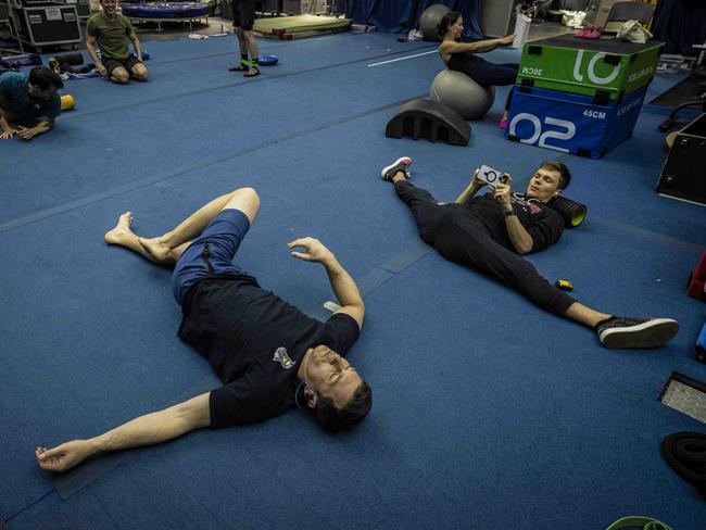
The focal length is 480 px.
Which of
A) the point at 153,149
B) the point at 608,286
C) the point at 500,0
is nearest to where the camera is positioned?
the point at 608,286

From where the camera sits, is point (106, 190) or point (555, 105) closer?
point (106, 190)

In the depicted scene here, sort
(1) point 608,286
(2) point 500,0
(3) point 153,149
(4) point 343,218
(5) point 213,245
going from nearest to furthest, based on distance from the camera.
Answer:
(5) point 213,245
(1) point 608,286
(4) point 343,218
(3) point 153,149
(2) point 500,0

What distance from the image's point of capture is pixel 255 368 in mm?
1672

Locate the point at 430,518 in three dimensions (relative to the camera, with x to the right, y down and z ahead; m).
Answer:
(0.24, 0.77, 1.46)

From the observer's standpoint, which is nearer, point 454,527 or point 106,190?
point 454,527

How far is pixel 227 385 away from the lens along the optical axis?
1.67 m

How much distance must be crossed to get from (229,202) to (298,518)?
57.6 inches

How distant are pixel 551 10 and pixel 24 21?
1290 cm

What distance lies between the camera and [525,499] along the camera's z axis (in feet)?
5.00

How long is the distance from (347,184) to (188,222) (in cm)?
141

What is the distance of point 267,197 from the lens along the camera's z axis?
10.6 ft

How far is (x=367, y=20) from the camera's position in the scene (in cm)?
995

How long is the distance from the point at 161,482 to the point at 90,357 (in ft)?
2.29

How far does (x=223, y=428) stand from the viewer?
170 cm

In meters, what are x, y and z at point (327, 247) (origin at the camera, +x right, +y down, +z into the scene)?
(-0.14, -0.10, 2.72)

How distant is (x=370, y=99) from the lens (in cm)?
548

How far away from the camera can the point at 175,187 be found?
3.33 metres

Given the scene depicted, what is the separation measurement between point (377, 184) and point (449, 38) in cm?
205

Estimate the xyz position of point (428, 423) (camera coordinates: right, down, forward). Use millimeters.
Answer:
(274, 574, 1756)

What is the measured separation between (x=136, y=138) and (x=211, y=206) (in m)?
2.33

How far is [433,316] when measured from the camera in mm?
2260

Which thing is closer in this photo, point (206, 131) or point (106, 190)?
point (106, 190)
